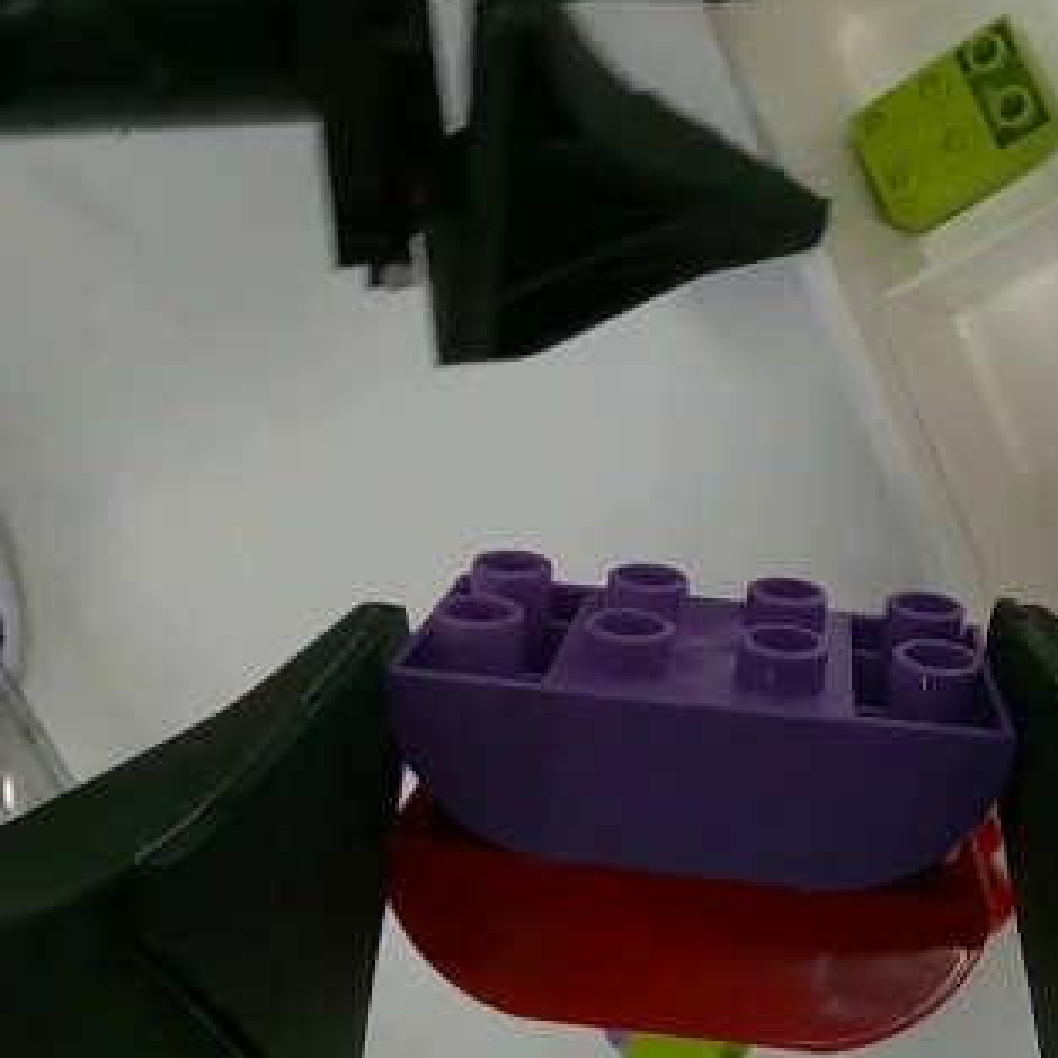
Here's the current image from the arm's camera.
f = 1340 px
Would the purple lego at 698,752 need a longer hook than the yellow-green lego at 968,123 to pull it in to the camera? no
Panning a tight window horizontally from the yellow-green lego at 968,123 toward the red lego at 704,954: is that a pan to the right or left? left
In a copy of this image mirrored top-to-bottom, is the red lego at 704,954 to the right or left of the yellow-green lego at 968,123? left
With a depth crop keeping only points closer than some threshold, which of the purple lego at 698,752 or the yellow-green lego at 968,123 could be kept while the other is removed? the purple lego
